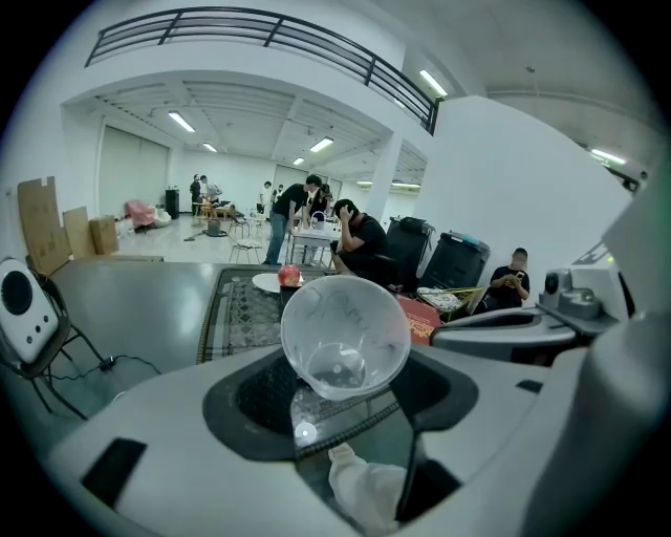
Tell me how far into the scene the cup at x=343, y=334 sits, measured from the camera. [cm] 9.7 cm.
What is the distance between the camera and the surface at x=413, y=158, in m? 2.971 m.
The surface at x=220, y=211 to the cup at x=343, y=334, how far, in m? 5.391 m.
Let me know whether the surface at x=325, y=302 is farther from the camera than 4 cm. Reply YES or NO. YES.
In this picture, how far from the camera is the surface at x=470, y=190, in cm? 181.2 cm.
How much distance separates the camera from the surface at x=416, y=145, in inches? 87.0 in.
